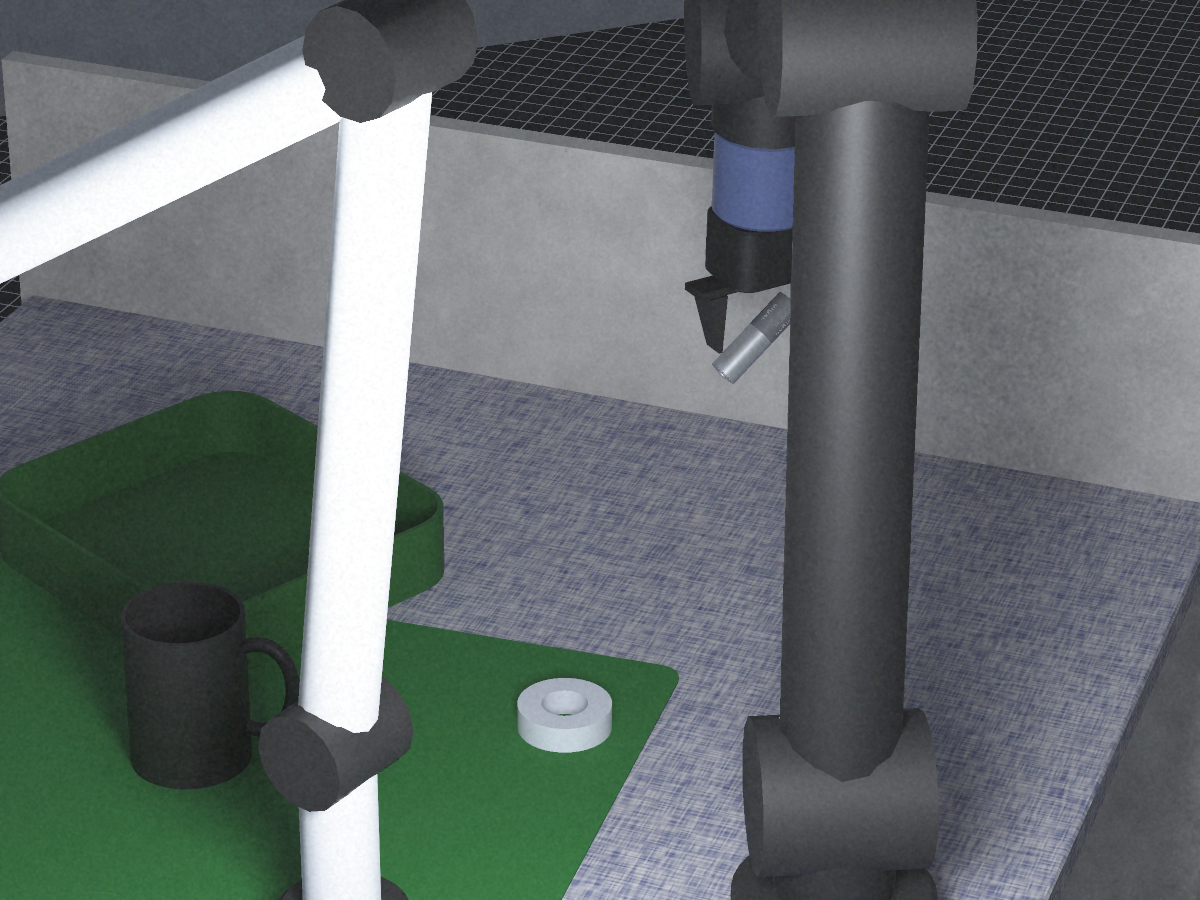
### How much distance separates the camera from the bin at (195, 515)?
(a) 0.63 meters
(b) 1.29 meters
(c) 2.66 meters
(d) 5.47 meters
c

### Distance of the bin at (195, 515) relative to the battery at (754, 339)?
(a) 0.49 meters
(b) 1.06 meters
a

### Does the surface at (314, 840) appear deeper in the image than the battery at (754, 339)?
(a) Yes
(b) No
b

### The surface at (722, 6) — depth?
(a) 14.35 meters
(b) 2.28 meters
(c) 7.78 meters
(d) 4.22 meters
b

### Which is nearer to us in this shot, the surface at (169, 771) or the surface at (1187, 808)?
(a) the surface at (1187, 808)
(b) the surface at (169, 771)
b

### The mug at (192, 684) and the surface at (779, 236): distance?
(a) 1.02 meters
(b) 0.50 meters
b

